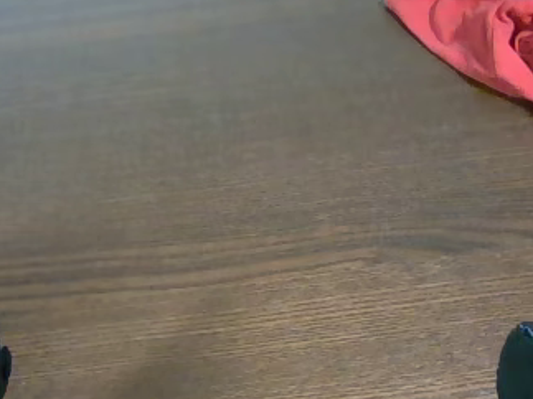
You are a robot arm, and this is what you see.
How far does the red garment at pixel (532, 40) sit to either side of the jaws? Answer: Roughly 19.5 cm right.
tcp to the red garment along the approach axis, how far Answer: About 30.1 cm, forward only.
